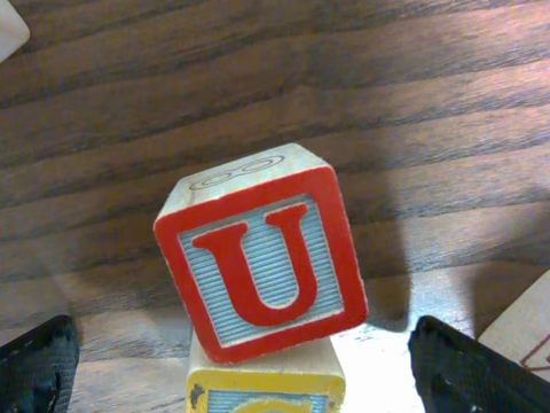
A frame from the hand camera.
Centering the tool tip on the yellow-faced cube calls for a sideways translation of 0.006 m right.
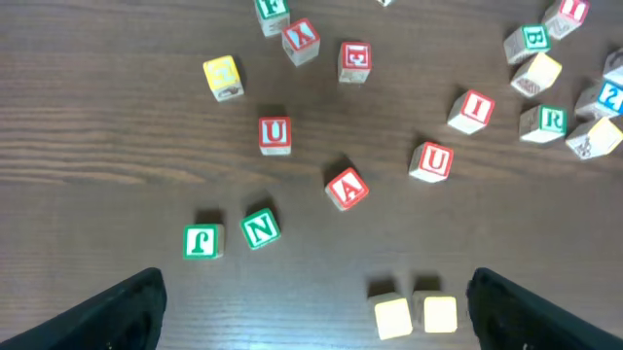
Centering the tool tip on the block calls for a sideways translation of 0.033 m right.
